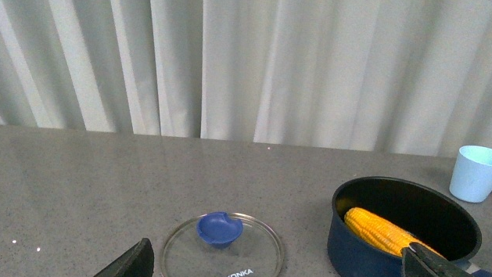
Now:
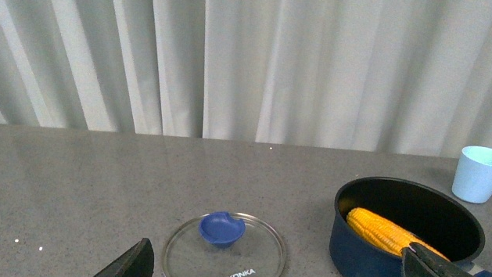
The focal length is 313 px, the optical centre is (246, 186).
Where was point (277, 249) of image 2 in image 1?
[275, 249]
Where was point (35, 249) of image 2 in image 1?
[33, 250]
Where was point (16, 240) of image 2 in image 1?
[14, 241]
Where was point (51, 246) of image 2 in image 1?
[49, 246]
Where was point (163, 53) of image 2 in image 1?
[161, 54]
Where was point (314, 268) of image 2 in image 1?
[311, 267]
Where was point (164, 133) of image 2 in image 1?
[162, 133]
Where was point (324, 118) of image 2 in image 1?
[322, 118]
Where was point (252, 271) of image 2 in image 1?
[250, 271]
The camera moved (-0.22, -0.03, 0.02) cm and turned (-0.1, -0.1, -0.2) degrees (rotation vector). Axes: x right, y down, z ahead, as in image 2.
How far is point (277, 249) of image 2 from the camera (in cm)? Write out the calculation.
In image 1: (275, 249)
Lens distortion: small
Corrected for the turn = (275, 249) rotated by (0.1, 0.1, 0.2) degrees = (275, 249)
Parallax in x = 275 - 277 = -2 px, too small to triangulate
Depth by eye: about 44.2 cm
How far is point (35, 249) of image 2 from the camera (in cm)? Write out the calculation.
In image 1: (33, 250)
Lens distortion: small
Corrected for the turn = (33, 250) rotated by (0.1, 0.1, 0.2) degrees = (34, 249)
Parallax in x = 34 - 35 = -1 px, too small to triangulate
Depth by eye: about 43.7 cm
